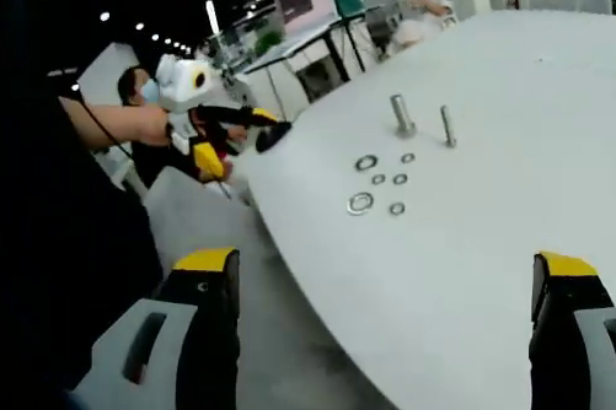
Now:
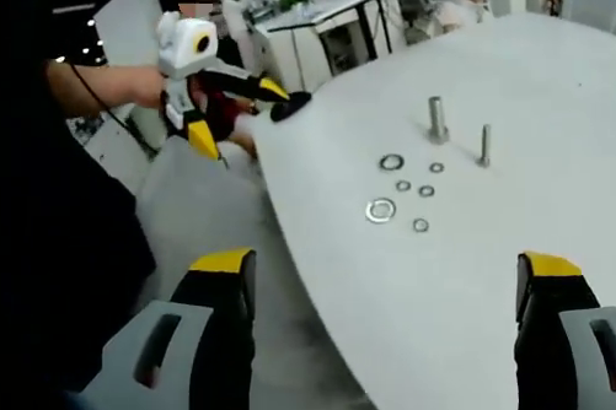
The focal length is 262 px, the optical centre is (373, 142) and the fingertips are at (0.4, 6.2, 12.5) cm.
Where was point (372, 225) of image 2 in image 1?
[353, 217]
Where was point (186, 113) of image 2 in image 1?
[191, 138]
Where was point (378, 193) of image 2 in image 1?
[356, 190]
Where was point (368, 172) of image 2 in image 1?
[346, 174]
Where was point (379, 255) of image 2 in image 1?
[361, 242]
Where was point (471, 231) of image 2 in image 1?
[445, 204]
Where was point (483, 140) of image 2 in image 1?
[445, 121]
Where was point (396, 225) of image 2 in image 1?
[375, 213]
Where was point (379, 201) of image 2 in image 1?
[358, 196]
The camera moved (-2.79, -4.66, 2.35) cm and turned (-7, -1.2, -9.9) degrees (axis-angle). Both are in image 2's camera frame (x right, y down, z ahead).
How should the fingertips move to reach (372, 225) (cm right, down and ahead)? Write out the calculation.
Same point in image 1: (353, 217)
Lens distortion: small
Without the rotation = (353, 217) rotated by (7, 1.2, 9.9) degrees = (349, 180)
Parallax in y = 180 - 225 = -45 px
Pixels from centre = 180 - 142 = 38 px
Depth = (focal length * move down - pixels from centre * move ahead) / parallax = (262 * (-4.66) - 38 * 2.35) / (-45) = (-1220.92 - 89.3) / (-45) = -1310.22 / (-45) = 29.1 cm
Right of the camera: about -0.1 cm
Down from the camera: about 9.5 cm
Offset = (right, down, depth) - fingertips = (-0.1, 9.5, 29.1) - (0.4, 6.2, 12.5) = (-0.5, 3.3, 16.6) cm
Is that point where the fingertips would close? no
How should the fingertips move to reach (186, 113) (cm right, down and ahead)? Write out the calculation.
Same point in image 1: (191, 138)
Lens distortion: too large to triangulate
Depth: about 22.9 cm
Right of the camera: about -20.3 cm
Down from the camera: about -3.2 cm
Offset = (right, down, depth) - fingertips = (-20.3, -3.2, 22.9) - (0.4, 6.2, 12.5) = (-20.7, -9.4, 10.4) cm
Is that point where the fingertips would close? no
